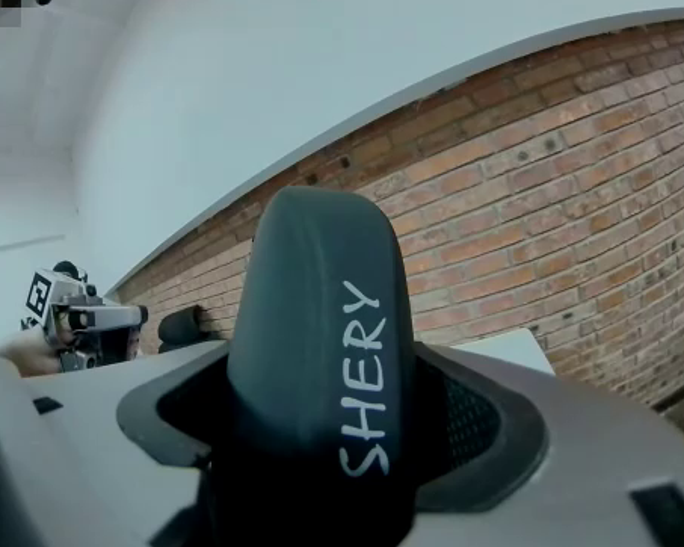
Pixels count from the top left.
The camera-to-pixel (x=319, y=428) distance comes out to 7.2 cm.
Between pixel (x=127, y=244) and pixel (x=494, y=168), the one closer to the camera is pixel (x=494, y=168).
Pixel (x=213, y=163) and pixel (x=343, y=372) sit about 78.0 cm from each other.
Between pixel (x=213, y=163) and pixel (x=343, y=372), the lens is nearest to pixel (x=343, y=372).
